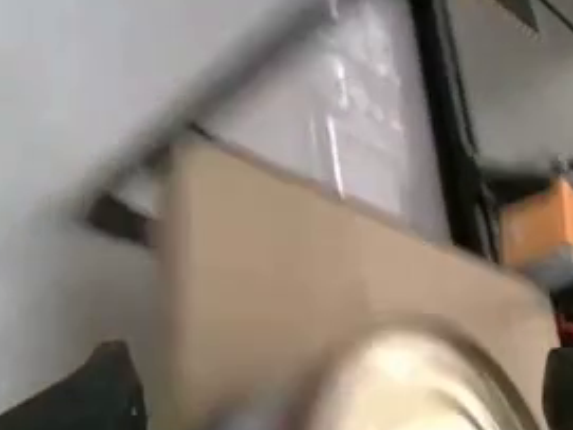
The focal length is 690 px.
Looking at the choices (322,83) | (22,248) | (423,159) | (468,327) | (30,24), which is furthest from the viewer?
(423,159)

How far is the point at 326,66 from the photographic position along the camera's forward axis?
32.5 centimetres

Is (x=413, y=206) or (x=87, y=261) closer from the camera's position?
(x=87, y=261)

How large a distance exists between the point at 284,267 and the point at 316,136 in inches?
5.01

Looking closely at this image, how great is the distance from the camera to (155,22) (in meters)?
0.252

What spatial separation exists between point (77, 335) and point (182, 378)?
0.159ft

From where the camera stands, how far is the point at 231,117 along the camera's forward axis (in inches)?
10.31

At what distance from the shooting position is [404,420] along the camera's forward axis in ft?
0.414

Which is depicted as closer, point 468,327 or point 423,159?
point 468,327

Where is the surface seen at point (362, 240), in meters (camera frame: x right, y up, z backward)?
(0.024, -0.008, -0.211)

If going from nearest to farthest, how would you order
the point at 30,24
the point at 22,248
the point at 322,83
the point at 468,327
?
the point at 22,248 → the point at 30,24 → the point at 468,327 → the point at 322,83

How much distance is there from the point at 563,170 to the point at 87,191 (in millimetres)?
3169

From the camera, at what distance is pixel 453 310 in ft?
0.771

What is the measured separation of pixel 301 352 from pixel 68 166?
0.088 metres

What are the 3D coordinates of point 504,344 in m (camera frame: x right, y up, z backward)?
(0.082, -0.049, -0.253)

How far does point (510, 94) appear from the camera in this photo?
306.0 cm

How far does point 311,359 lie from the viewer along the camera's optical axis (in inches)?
6.88

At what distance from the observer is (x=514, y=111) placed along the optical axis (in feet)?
9.971

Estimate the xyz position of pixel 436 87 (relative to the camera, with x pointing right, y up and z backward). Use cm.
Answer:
(8.6, 7.2, -39.5)

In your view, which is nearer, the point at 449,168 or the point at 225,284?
the point at 225,284

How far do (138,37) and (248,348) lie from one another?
0.431ft

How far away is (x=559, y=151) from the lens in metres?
3.232

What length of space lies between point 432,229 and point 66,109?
0.193m
